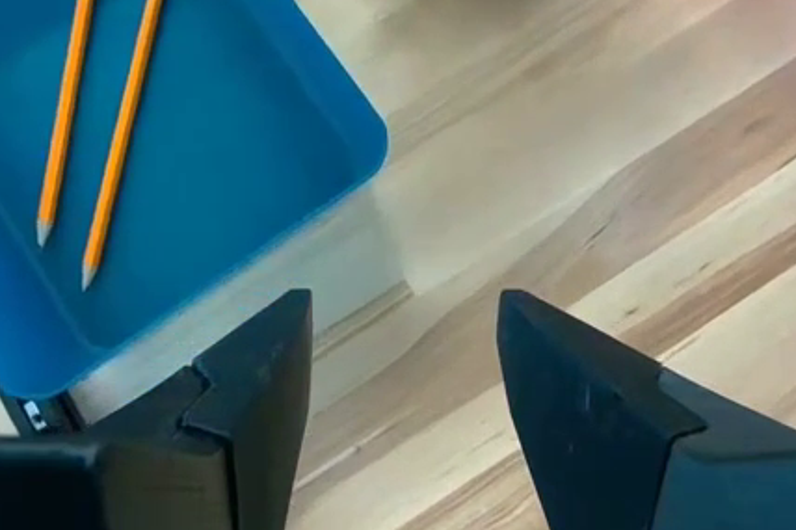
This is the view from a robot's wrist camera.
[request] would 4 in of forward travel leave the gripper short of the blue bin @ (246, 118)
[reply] yes
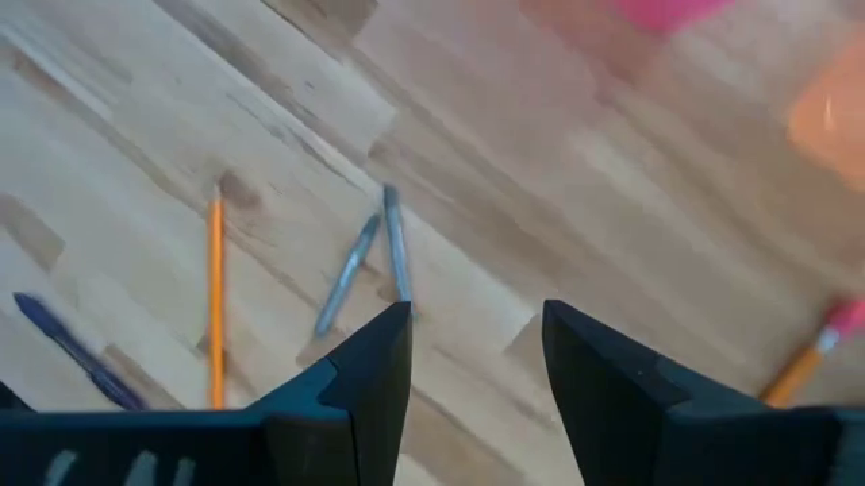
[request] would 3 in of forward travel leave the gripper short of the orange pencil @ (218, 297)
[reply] yes
